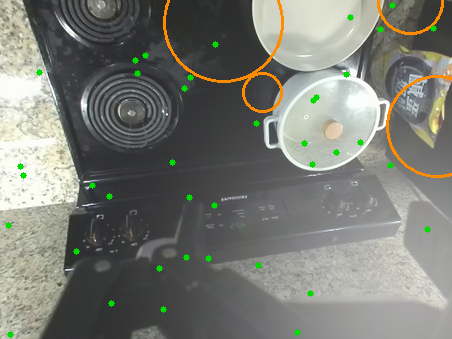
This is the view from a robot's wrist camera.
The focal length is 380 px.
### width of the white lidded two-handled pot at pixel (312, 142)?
24.4 centimeters

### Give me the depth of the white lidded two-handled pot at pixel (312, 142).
88.2 centimeters

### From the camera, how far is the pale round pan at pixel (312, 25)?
81.8 centimeters

